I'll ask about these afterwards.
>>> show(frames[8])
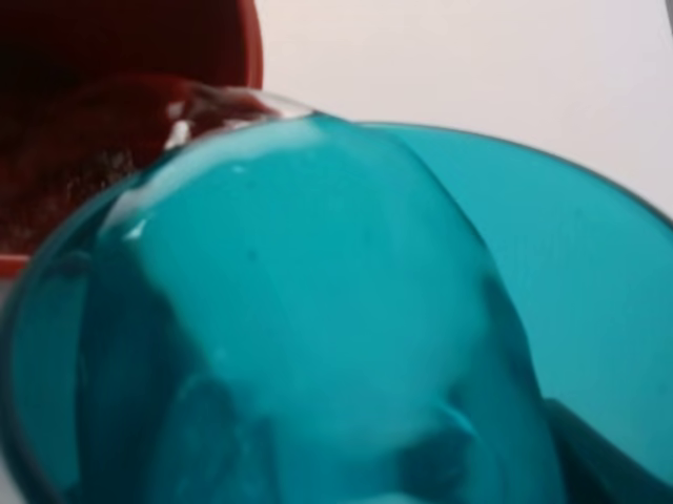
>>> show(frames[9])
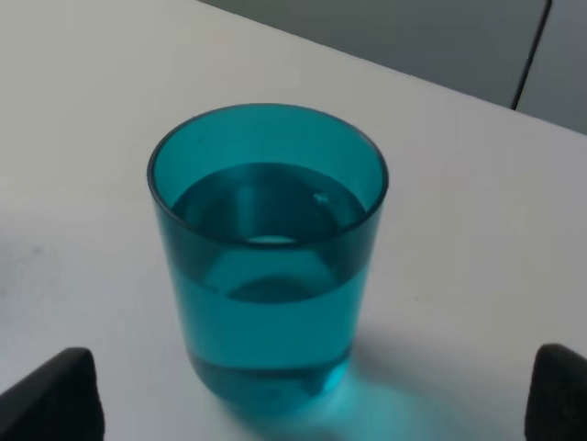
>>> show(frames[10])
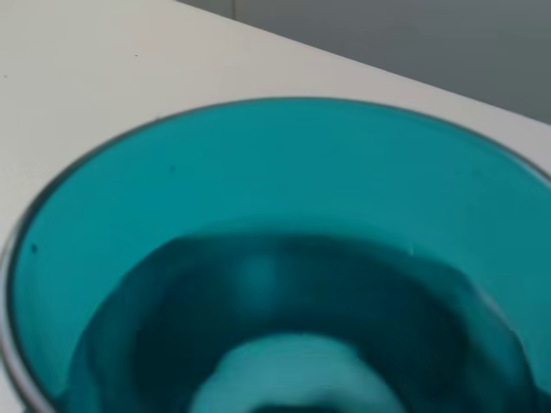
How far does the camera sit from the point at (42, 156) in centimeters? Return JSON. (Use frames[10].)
{"value_cm": 24.1}
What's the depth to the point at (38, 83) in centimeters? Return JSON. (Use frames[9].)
{"value_cm": 35.6}
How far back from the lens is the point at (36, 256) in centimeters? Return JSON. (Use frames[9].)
{"value_cm": 25.8}
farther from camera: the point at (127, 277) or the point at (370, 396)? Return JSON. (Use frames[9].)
{"value": "point at (127, 277)"}
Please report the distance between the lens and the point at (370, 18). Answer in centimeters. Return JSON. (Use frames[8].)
{"value_cm": 24.7}
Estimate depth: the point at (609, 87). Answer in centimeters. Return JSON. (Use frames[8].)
{"value_cm": 31.4}
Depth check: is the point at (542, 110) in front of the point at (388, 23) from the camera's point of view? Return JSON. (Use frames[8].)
{"value": false}
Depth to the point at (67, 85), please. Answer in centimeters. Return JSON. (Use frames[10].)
{"value_cm": 29.1}
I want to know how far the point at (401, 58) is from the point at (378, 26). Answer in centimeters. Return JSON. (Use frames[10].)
{"value_cm": 3.4}
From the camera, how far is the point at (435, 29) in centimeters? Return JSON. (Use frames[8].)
{"value_cm": 26.2}
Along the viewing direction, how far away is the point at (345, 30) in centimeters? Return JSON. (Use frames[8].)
{"value_cm": 24.1}
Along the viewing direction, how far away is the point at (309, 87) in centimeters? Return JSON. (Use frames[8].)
{"value_cm": 23.2}
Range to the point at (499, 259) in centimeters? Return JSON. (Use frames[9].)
{"value_cm": 27.2}
